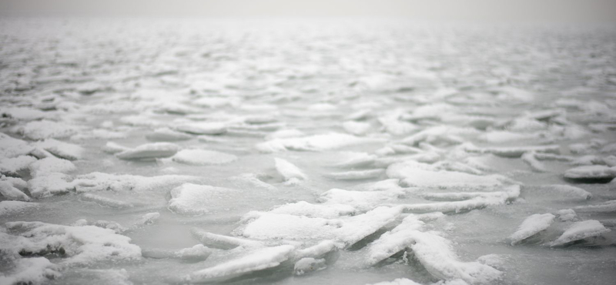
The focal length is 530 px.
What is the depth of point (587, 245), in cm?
251.3
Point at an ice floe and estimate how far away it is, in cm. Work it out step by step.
Position in the image: (71, 242)
Opposite edges: (12, 236), (140, 251)
Size in pixels = sqrt((140 - 12)**2 + (251 - 236)**2) = 129 px
Physical size ~ 57.8 cm
Depth = focal length * physical size / size in pixels = 530 * 57.8 / 129 = 237.5 cm
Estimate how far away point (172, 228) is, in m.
2.61
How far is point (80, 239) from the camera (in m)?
2.40
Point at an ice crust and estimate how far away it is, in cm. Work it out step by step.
Position in the image: (203, 157)
Opposite edges: (173, 156), (236, 158)
Size in pixels = sqrt((236 - 173)**2 + (158 - 156)**2) = 63 px
Physical size ~ 42.8 cm
Depth = focal length * physical size / size in pixels = 530 * 42.8 / 63 = 360.1 cm
